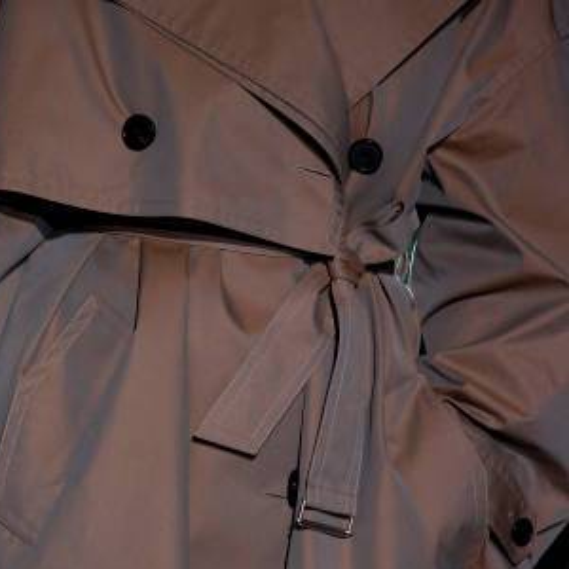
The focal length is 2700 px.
What depth would a depth sensor at the camera report for the pocket at x=61, y=399?
232 cm.
What depth does the camera see the point at x=495, y=376 at?
258 cm.
Check: the point at x=4, y=535 nearer than 100 cm to camera? (yes/no)
No.
In three-dimensional space, how far apart are the pocket at x=61, y=399 and the point at x=4, y=535?
13 cm.
What distance separates the point at x=456, y=215 from the point at x=444, y=154?
8 cm.
How far from the camera would you say the point at x=456, y=215 is?
265 cm.
